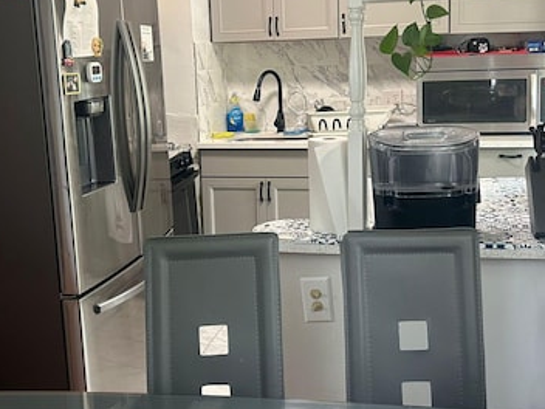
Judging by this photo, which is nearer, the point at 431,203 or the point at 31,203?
the point at 431,203

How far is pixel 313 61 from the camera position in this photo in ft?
15.5

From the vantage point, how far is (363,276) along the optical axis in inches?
65.5

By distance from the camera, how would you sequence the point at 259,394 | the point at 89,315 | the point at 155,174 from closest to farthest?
the point at 259,394 < the point at 89,315 < the point at 155,174

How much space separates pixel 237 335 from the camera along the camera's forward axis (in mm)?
1719

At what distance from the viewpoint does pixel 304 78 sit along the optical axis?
476 cm

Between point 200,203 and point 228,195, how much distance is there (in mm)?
171

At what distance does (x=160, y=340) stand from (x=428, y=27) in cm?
96

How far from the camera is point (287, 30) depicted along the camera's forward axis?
4398mm

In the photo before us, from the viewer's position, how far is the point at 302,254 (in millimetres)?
2175

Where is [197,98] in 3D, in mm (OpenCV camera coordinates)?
(-431, -609, 4375)

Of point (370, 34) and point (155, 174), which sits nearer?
point (155, 174)

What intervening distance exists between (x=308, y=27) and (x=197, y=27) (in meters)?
0.64

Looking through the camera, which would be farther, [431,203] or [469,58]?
[469,58]

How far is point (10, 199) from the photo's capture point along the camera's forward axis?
2.43 meters

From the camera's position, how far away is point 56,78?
232 cm

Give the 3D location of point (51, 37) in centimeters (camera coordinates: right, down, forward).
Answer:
(-67, -50, 230)

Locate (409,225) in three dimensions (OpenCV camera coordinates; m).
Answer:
(0.36, 0.05, 2.03)

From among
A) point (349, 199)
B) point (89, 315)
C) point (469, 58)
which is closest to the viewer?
point (349, 199)

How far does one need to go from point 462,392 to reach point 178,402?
0.60 meters

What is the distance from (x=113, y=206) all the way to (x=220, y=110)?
7.06 feet

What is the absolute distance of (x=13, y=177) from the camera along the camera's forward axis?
241 centimetres

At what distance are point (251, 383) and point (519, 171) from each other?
260 cm
